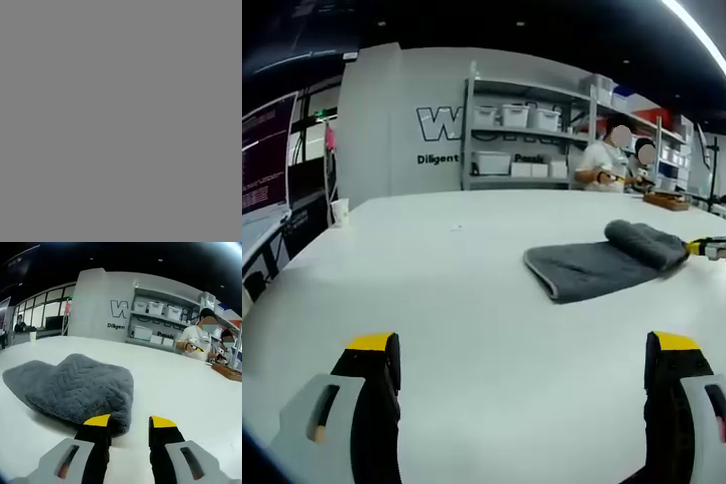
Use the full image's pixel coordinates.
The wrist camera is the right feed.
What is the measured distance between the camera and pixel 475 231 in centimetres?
54.8

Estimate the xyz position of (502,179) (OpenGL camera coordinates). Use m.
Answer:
(0.194, 0.700, -2.306)

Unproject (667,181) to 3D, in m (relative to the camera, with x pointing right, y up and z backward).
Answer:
(3.387, 1.186, -2.787)

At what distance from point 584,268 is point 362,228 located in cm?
62.7

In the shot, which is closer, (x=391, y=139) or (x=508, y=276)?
(x=508, y=276)

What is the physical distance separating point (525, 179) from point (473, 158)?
698 mm

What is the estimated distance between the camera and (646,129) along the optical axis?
8.489 feet

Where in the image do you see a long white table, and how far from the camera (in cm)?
(456,302), 28.7 cm

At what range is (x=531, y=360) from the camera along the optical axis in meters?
0.192

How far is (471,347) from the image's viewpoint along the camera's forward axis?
0.700 ft

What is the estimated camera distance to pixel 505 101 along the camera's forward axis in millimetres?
2422

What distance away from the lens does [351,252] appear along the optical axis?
439 mm

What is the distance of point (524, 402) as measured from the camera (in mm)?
147

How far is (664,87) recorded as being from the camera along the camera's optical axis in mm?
2081

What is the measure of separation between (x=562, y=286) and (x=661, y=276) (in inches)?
8.90

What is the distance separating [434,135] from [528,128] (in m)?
1.191

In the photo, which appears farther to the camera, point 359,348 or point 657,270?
point 657,270

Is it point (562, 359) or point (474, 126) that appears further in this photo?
point (474, 126)
